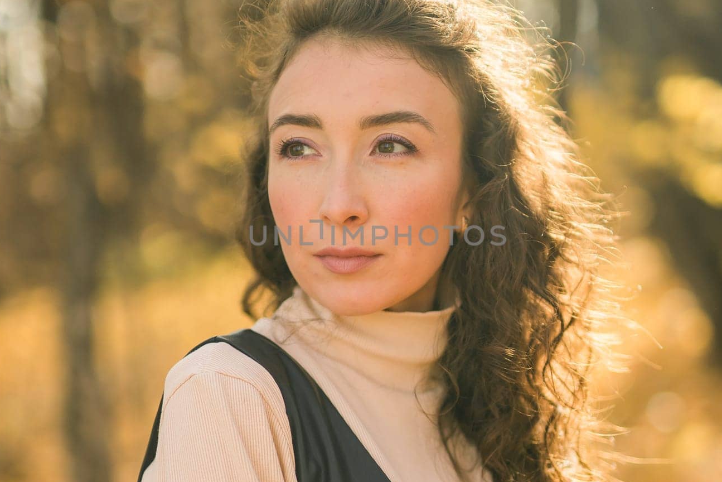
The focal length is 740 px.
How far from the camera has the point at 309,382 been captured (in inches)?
61.2

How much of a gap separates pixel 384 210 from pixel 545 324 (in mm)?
590

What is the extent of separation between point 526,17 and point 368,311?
113 cm

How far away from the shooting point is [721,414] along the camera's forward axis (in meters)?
5.88

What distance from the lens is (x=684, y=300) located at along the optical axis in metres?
8.26

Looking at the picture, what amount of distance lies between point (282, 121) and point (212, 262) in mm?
5018

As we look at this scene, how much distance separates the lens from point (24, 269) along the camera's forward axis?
7.73 m

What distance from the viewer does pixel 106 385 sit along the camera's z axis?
166 inches

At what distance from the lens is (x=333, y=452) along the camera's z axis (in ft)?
4.90

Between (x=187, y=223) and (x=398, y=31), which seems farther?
(x=187, y=223)

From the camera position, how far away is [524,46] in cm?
204

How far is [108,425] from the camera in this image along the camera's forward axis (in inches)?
143

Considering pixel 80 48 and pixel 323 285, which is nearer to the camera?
pixel 323 285

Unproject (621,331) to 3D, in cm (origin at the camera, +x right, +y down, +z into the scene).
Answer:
(224, 77, 631)

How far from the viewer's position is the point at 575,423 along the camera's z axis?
2043mm

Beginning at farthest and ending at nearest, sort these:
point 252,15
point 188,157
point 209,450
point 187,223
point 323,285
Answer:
point 187,223 > point 188,157 > point 252,15 > point 323,285 > point 209,450

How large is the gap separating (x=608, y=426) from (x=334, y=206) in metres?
1.16

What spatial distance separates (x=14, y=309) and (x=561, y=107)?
691 cm

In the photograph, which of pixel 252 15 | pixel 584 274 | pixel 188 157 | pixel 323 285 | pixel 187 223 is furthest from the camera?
pixel 187 223

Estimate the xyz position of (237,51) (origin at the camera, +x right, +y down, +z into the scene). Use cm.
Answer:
(-52, -80, 312)

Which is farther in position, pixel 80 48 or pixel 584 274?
pixel 80 48

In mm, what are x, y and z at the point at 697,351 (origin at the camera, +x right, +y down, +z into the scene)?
(3174, 1040, 6930)

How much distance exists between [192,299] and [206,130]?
3064 mm
